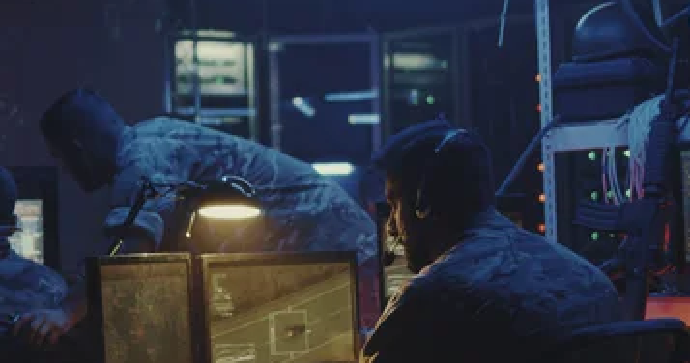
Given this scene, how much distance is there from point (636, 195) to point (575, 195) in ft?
13.3

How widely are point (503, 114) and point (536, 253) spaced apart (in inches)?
280

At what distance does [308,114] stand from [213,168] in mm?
6404

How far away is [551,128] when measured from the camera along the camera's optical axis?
14.9 feet

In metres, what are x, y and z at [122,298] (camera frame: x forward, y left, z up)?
(3.37, 0.51, -0.27)

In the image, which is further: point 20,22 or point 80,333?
point 20,22

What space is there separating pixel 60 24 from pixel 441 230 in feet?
13.2

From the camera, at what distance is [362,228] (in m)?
4.91

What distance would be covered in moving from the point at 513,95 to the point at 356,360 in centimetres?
604

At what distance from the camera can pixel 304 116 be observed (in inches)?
434

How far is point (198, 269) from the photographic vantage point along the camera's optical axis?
372 cm

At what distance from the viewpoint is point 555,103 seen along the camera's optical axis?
4.55m

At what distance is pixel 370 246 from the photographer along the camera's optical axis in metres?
4.91

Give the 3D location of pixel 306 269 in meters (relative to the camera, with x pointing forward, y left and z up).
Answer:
(3.93, 0.10, -0.24)

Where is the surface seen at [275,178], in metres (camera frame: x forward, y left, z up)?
(4.81, 0.23, 0.01)

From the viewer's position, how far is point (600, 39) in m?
4.45

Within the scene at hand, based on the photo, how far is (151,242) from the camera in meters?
3.82

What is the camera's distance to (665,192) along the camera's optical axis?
13.4 feet

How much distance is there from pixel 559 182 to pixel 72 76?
3.28 m

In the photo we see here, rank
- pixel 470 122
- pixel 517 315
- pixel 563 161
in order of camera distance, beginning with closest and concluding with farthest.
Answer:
pixel 517 315 → pixel 563 161 → pixel 470 122

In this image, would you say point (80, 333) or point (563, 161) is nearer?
point (80, 333)

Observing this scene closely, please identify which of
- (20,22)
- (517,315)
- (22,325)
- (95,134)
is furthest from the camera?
(20,22)

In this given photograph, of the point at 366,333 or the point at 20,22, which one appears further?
the point at 20,22
